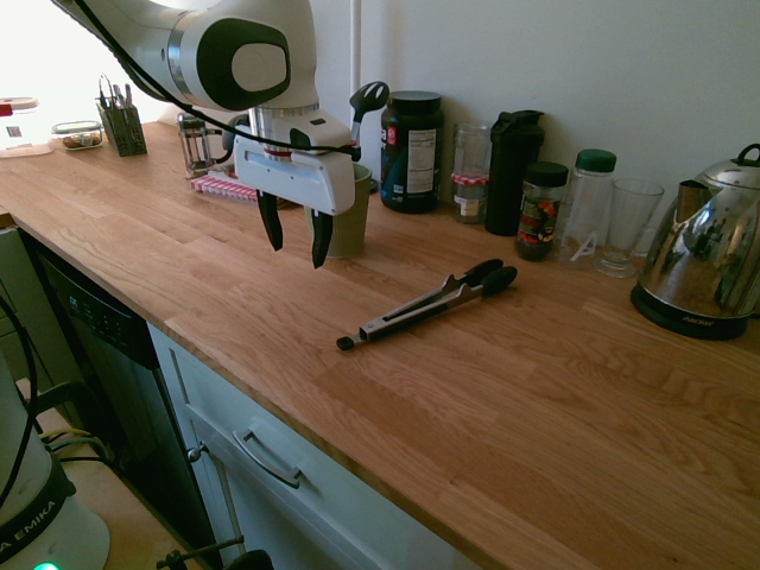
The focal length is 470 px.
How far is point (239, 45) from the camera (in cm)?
44.6
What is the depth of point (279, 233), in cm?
70.7
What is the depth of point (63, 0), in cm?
42.6
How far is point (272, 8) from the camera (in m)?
0.487
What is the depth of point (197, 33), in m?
0.443
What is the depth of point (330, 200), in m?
0.578
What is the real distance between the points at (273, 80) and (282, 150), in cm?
10.7
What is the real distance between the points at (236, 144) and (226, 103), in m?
0.178
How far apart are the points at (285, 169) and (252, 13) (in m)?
0.186
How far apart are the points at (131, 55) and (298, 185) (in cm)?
22.4
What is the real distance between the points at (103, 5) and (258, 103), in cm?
16.4
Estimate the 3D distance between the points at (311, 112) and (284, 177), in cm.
9.4
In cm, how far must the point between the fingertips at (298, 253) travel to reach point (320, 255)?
5.2
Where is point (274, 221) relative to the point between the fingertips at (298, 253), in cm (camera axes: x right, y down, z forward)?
-3.4, -4.7, -0.5
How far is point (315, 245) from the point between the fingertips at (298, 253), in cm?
6.0
